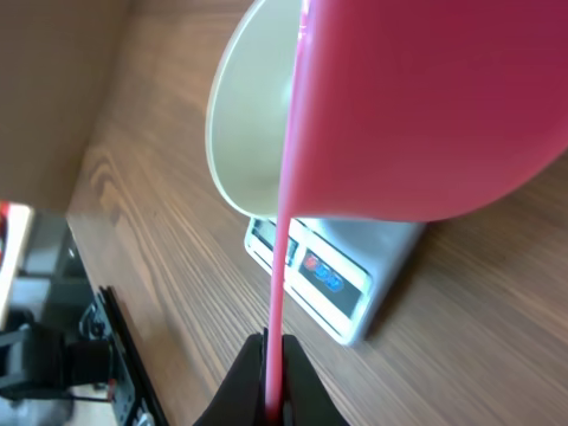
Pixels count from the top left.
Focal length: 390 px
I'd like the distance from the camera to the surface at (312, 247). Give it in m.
About 0.308 meters
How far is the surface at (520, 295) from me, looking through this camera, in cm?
About 22.0 centimeters
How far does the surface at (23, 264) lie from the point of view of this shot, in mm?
About 2089 millimeters
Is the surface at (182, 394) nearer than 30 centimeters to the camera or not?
No
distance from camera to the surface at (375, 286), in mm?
About 263 millimeters
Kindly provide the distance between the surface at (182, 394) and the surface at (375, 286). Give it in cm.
About 31.0 centimeters
